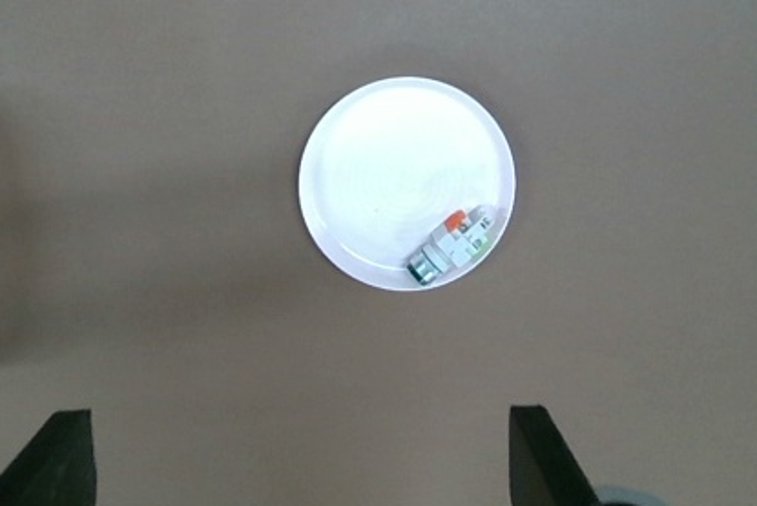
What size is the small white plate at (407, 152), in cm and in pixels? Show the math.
True size ≈ 18.5 cm
Edge pixels: (300, 183), (515, 183)
Size in the image = 515 - 300 = 215 px
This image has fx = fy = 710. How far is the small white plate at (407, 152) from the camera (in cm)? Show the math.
Depth = focal length × true size / size in the image = 710 × 18.5 / 215 = 61.1 cm
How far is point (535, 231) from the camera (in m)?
0.620
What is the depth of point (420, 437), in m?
0.648
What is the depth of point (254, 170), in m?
0.618
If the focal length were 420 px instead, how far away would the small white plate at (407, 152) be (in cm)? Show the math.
Depth = focal length × true size / size in the image = 420 × 18.5 / 215 = 36.1 cm
